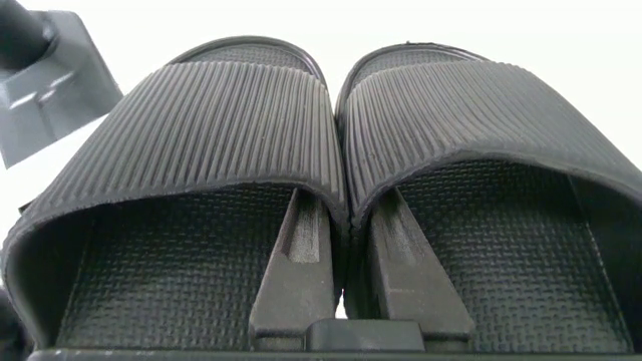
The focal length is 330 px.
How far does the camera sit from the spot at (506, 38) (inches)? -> Approximately 13.7 inches.
